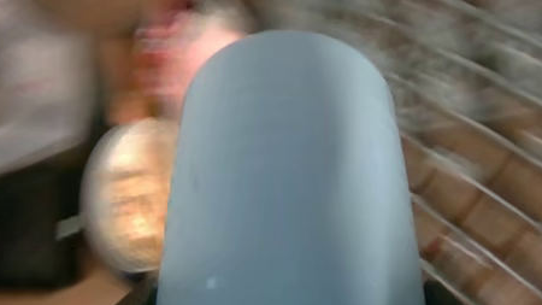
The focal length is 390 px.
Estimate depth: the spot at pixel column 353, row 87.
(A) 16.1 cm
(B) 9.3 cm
(B)
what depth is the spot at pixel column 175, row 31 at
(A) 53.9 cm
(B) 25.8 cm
(A)
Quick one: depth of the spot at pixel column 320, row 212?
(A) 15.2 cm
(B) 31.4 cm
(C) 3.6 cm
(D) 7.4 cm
(D)
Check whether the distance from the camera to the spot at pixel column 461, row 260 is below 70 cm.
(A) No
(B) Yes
(B)
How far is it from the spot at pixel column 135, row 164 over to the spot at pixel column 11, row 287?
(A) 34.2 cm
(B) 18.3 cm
(A)
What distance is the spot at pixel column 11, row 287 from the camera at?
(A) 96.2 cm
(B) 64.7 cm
(B)
